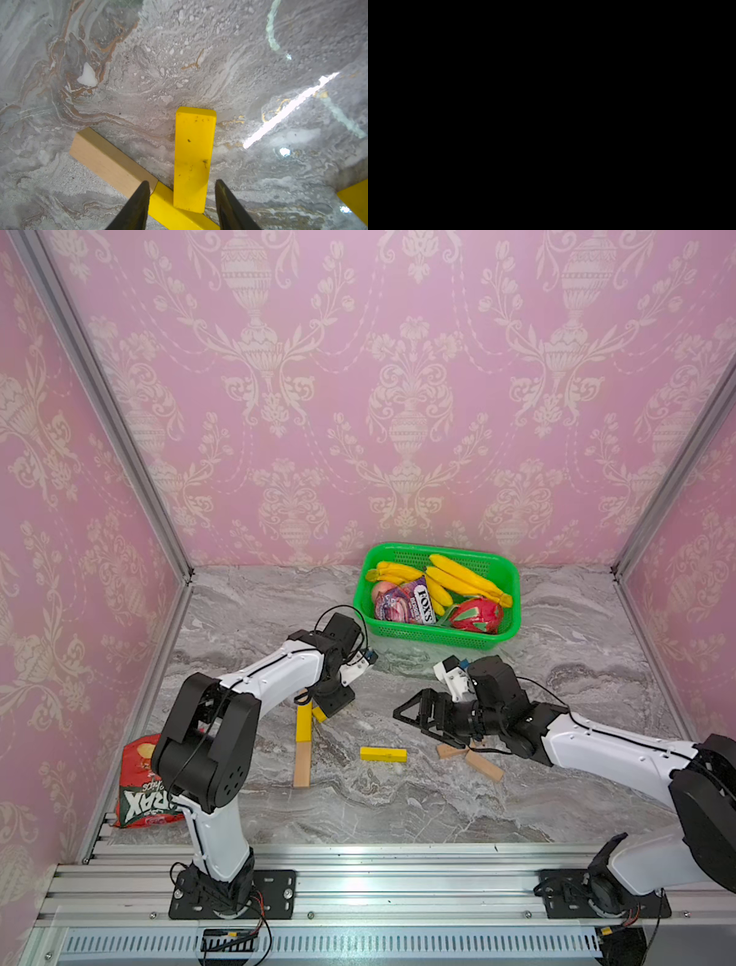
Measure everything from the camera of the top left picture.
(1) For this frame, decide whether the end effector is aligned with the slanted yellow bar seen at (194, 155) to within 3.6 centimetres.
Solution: Yep
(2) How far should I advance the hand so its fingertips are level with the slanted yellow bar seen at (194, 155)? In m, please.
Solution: Roughly 0.015 metres.
